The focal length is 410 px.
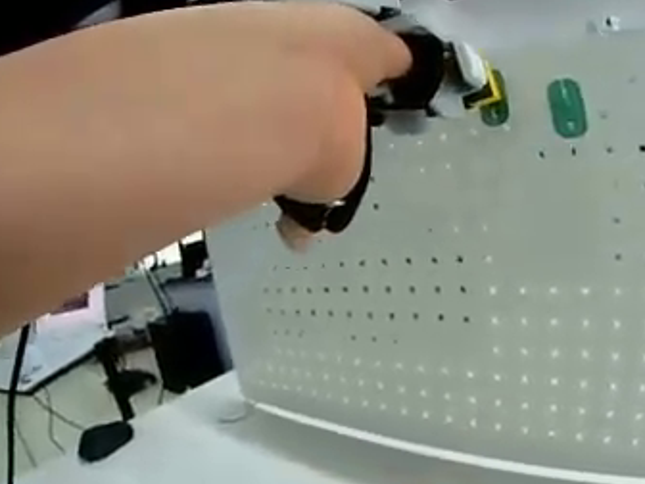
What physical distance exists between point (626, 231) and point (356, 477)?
336mm

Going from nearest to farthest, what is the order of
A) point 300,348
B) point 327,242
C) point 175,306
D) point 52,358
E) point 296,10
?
1. point 296,10
2. point 327,242
3. point 300,348
4. point 52,358
5. point 175,306

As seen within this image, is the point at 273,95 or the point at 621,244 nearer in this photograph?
the point at 273,95

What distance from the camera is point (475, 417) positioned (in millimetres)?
331

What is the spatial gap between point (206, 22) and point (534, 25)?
9.531ft

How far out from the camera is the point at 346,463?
0.385 metres

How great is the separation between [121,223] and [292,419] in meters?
0.498

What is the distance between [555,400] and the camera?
0.277 metres

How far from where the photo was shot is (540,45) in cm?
25.0

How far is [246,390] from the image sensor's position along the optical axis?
0.576 m

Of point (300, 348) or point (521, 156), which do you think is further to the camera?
point (300, 348)

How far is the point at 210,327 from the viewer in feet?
8.434

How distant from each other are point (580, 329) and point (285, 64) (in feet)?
0.931

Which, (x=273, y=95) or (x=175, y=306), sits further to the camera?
(x=175, y=306)

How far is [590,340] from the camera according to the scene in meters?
0.255

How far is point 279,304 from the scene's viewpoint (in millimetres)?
487

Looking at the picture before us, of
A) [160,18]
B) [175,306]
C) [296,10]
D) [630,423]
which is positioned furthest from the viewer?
[175,306]

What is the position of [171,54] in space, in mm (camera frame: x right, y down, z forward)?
(-32, -40, 75)

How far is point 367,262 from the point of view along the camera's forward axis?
38.8cm

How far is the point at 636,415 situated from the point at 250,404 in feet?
1.698

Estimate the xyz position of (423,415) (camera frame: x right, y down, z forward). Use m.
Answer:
(0.099, 0.173, 0.371)

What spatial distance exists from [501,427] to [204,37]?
0.366 meters

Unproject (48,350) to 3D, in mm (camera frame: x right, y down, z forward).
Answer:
(-593, 196, 703)
